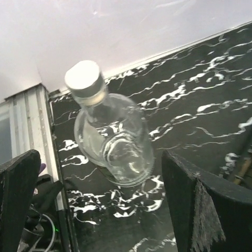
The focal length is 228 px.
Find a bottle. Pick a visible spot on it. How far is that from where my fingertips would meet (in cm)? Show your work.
Where the fingertips would meet: pixel (99, 155), depth ≈ 14.9 cm
Bottle: pixel (110, 139), depth ≈ 26.2 cm
Forward = object depth − fingertip depth = 26.2 − 14.9 = 11.3 cm
Right of the fingertips ≈ 0.8 cm
Down from the fingertips ≈ -0.5 cm
Straight-line distance = √(forward² + right² + down²) = √(11.3² + 0.8² + (-0.5)²) = 11.3 cm
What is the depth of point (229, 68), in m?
0.438
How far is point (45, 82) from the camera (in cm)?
52.6
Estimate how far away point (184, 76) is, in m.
0.454
